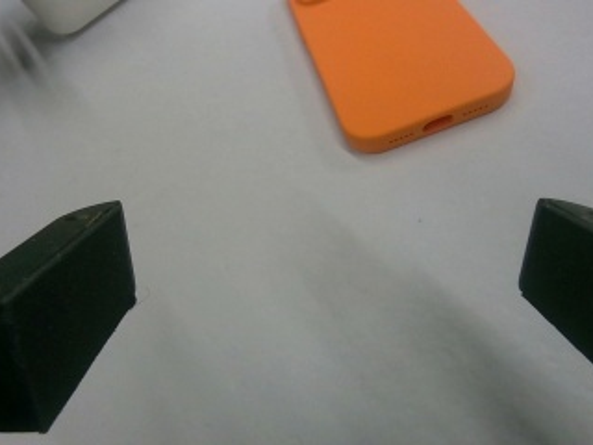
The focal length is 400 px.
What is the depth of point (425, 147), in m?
0.167
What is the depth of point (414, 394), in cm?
12.1
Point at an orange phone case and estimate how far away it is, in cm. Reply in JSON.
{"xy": [414, 67], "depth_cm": 17.6}
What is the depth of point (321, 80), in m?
0.193
